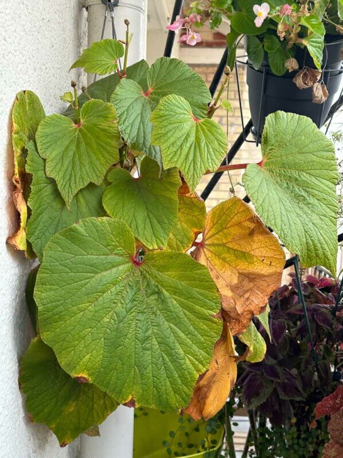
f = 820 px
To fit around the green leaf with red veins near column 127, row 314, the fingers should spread 247 mm.
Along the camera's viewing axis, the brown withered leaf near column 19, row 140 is 1038 mm out.
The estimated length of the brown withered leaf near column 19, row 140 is 200 mm.
